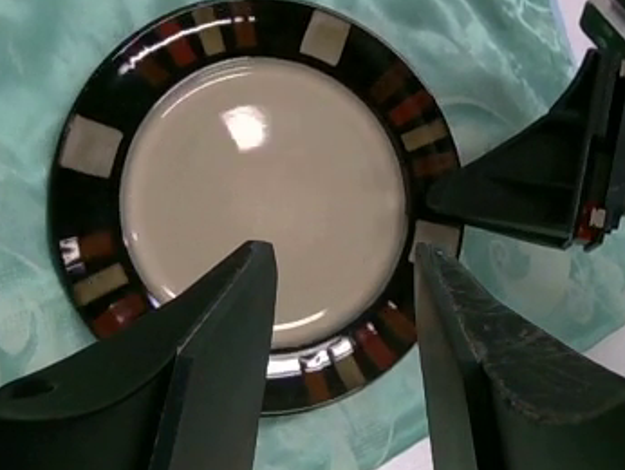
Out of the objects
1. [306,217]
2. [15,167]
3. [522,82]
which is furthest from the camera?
[522,82]

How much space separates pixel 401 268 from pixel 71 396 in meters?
0.36

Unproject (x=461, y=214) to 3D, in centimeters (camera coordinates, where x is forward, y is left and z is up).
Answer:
(37.7, -8.1, 1.1)

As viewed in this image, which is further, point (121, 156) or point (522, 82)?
point (522, 82)

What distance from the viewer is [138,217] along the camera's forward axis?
370 mm

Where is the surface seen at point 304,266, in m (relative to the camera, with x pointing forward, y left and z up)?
(0.409, 0.004, -0.017)

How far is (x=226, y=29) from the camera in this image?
38.9cm

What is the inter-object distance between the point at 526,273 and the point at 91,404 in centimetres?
45.3

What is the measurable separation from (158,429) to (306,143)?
1.143ft

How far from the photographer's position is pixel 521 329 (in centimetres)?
9.4

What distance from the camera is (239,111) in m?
0.40

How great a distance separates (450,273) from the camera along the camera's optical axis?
0.12 m

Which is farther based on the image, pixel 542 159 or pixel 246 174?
pixel 246 174

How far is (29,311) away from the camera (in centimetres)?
34.9

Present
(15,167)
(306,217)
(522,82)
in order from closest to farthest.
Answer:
(15,167) < (306,217) < (522,82)

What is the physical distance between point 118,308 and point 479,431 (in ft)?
1.03

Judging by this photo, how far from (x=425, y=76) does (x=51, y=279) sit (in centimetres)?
26.0

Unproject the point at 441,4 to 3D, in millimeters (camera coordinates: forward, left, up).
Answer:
(470, -89, 158)

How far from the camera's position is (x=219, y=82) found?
1.288 feet

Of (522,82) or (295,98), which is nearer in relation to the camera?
(295,98)

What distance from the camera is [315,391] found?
0.40 m

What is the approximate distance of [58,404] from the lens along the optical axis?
0.07 metres

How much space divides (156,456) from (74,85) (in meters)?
0.32
